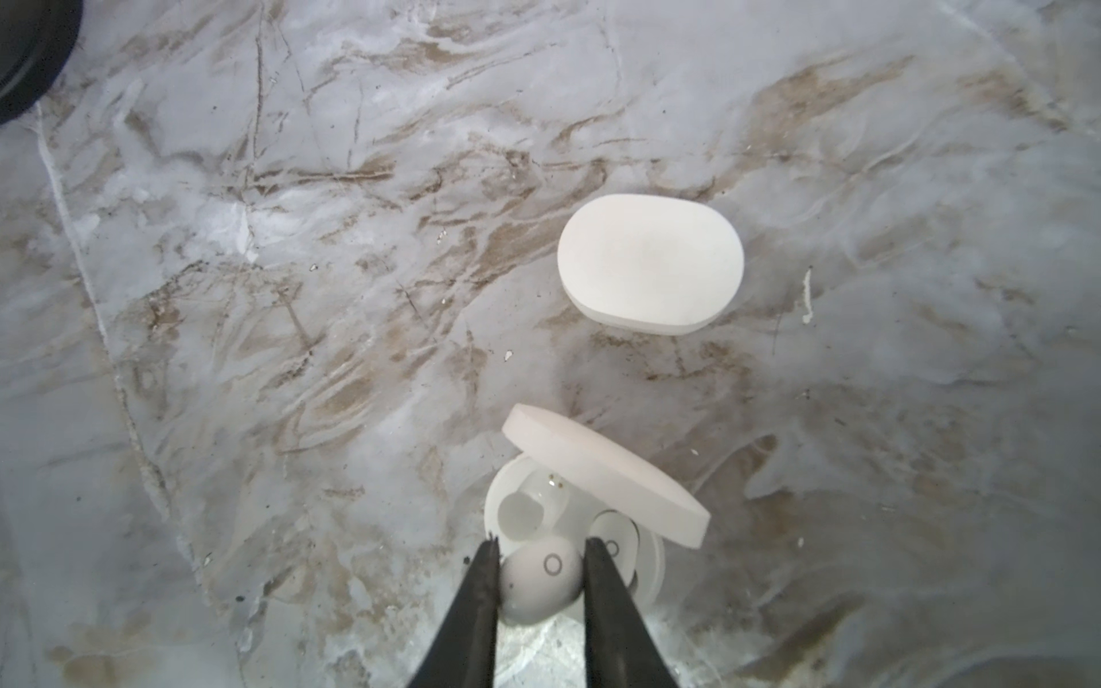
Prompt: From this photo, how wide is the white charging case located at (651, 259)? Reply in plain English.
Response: Something like 2.3 inches.

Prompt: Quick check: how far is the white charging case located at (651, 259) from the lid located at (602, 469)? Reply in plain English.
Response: About 2.6 inches.

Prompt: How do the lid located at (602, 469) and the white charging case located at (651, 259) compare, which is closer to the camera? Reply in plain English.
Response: It looks like the lid is nearer.

